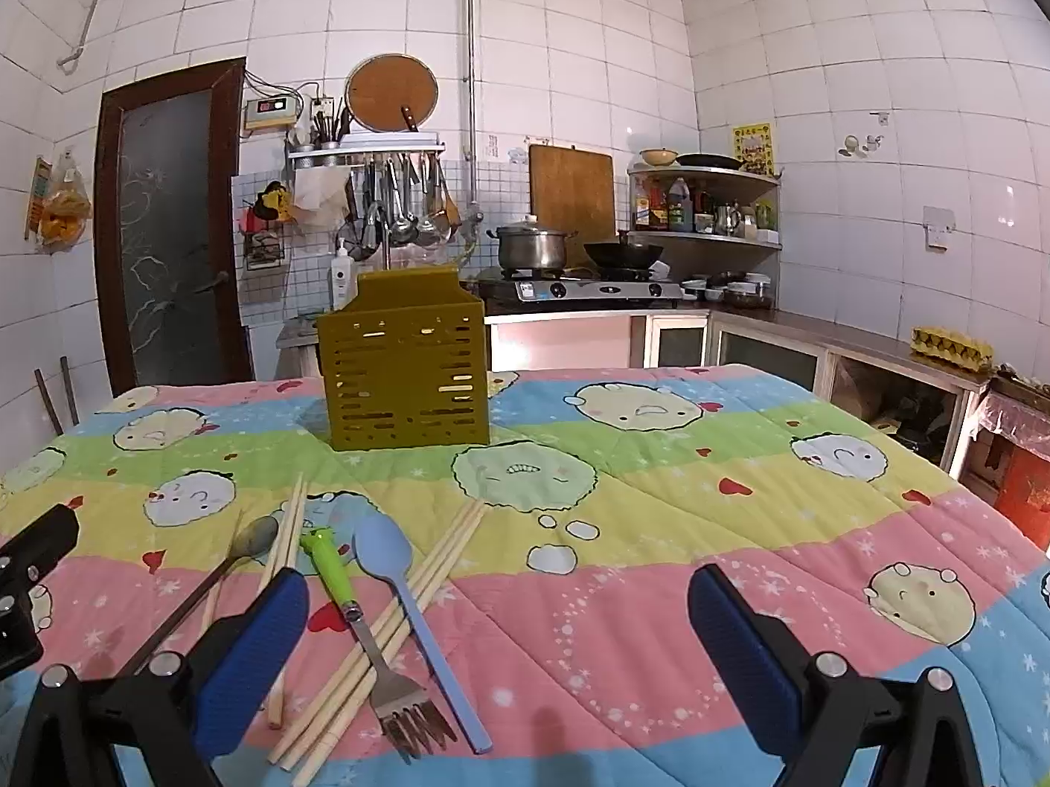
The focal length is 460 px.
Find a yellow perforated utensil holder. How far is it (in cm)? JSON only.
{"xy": [405, 349], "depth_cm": 39.3}
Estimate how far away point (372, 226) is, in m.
1.509
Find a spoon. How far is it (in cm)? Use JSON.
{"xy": [260, 534], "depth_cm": 28.1}
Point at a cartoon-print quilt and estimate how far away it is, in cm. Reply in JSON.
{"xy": [624, 772], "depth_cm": 13.0}
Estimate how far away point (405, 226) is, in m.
1.539
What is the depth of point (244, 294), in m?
1.494
